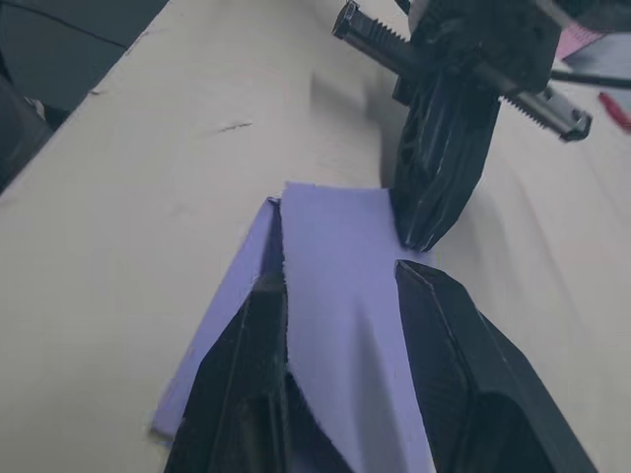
Q: camera to pixel (245, 102) distance pls
In cm, please.
A: 15.8 cm
Q: camera to pixel (458, 403) distance pls
In cm, please.
A: 6.3 cm
Q: camera to pixel (145, 137) distance pls
In cm, please.
A: 12.4 cm
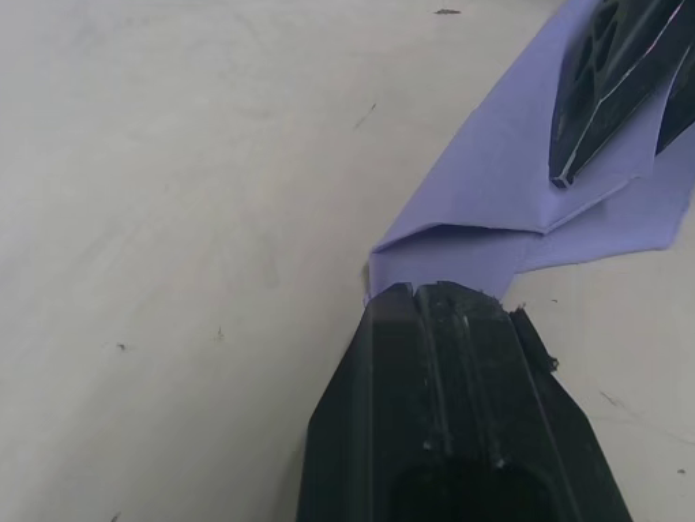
Q: camera to pixel (462, 147) distance pls
In cm, please.
A: 11.6 cm
Q: camera to pixel (274, 147) distance pls
In cm, please.
A: 12.1 cm
Q: camera to pixel (577, 145) distance pls
In cm, please.
A: 10.4 cm
